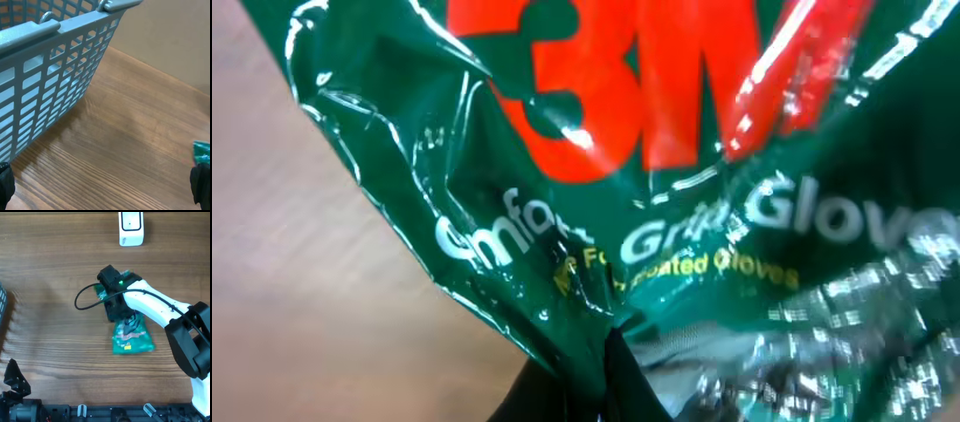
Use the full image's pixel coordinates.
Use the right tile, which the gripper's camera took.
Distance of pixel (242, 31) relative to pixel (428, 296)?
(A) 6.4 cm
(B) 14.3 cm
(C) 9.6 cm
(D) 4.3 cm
A
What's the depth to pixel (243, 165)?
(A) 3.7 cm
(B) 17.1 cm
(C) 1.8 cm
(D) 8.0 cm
D
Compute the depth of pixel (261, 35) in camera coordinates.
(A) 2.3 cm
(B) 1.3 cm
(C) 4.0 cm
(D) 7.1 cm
D
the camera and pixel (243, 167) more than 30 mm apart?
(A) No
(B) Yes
B
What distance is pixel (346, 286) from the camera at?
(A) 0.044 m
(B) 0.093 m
B
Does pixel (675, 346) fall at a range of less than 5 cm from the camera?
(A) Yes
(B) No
B
